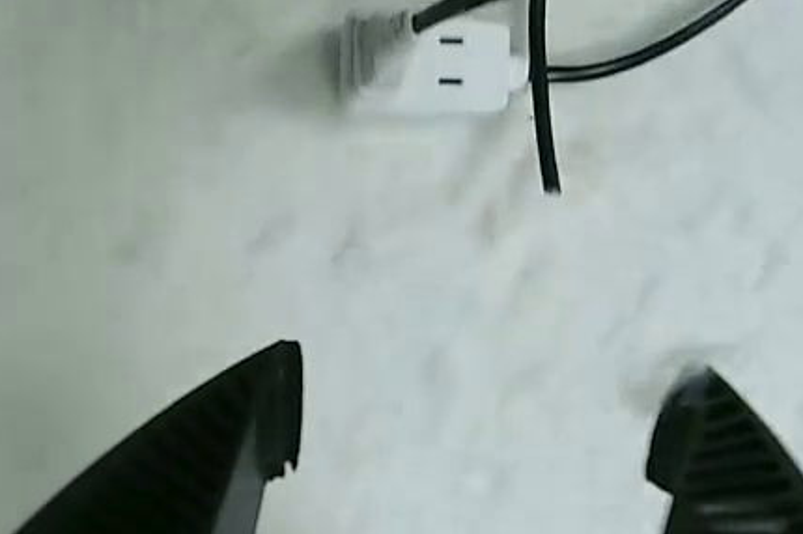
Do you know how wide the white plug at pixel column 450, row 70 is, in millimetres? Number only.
25
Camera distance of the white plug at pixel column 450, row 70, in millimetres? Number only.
238
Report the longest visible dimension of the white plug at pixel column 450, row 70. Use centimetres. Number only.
6
